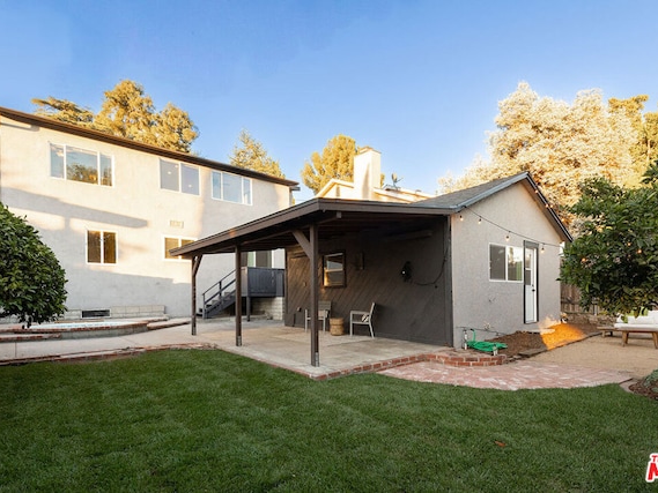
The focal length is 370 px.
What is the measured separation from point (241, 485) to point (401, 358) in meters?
3.94

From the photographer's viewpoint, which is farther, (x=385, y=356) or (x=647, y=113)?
(x=647, y=113)

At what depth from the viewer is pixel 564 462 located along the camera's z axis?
2.73 m

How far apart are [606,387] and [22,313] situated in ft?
24.4

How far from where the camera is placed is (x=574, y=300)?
11.3 m

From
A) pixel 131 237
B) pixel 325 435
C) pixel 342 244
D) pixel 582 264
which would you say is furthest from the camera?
pixel 131 237

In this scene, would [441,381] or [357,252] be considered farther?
[357,252]

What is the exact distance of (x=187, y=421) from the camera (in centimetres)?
361

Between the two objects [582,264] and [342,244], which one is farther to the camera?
[342,244]

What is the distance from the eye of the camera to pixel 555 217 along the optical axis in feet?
33.8

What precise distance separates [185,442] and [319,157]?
88.1 feet

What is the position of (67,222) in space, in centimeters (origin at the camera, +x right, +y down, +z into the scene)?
(-773, -72, 1106)

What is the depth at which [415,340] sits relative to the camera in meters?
7.63

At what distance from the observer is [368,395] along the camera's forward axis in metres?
4.28

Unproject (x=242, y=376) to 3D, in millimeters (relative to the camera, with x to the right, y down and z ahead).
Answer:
(-1219, 1842, 5240)

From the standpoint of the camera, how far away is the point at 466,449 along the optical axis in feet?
9.64

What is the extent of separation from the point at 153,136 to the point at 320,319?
1840 centimetres

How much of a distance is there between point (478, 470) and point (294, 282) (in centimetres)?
883

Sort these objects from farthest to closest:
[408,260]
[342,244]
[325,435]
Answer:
[342,244] > [408,260] > [325,435]

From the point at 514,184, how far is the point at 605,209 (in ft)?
16.3

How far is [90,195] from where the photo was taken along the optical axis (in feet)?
37.7

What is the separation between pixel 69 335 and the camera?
893 centimetres

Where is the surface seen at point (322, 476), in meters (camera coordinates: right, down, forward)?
(-0.05, 1.60, 2.58)
